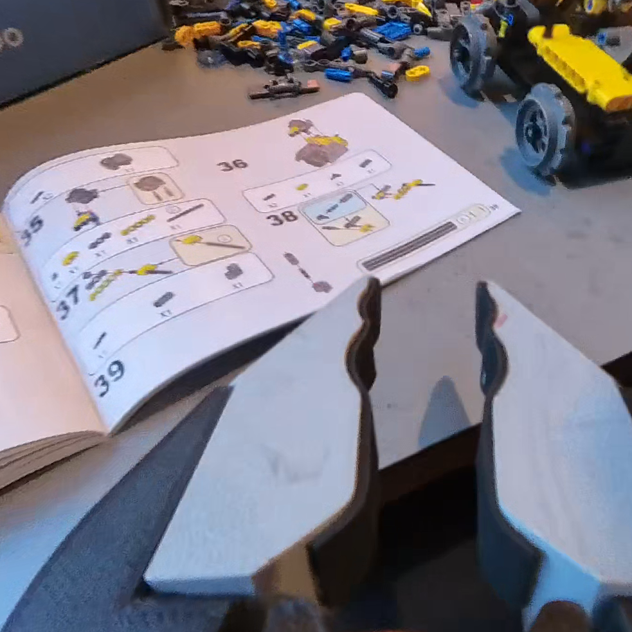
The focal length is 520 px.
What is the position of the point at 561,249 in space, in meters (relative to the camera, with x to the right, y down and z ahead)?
(0.107, -0.028, 0.206)

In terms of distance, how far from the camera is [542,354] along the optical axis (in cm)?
9.4

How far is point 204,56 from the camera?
0.325 meters

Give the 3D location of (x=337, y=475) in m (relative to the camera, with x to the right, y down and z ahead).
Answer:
(0.004, 0.024, 0.078)

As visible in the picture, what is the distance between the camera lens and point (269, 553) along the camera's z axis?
0.068 m

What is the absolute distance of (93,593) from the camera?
6.9 cm

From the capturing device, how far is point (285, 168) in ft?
0.834

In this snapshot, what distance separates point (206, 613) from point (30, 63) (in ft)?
1.038

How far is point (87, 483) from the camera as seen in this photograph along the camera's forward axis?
0.553ft

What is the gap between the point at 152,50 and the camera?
343 millimetres

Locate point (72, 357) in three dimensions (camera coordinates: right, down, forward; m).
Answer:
(-0.076, 0.015, 0.195)

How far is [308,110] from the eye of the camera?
0.287m

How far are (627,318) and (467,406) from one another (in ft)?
0.252

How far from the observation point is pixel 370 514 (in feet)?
0.250
